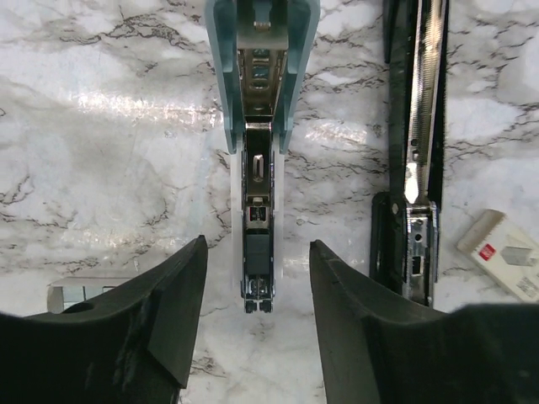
Looking down from my wrist, is the flat-open stapler located at (417, 168) off to my left? Reply YES or NO.
=> NO
Please find the distance between the blue stapler located at (262, 84) and the gripper's fingertips. Answer in millimetres.
=> 72 millimetres
How far does the arm still need to advance before the fingertips are even with the flat-open stapler located at (417, 168) in millimetres?
=> 44 millimetres
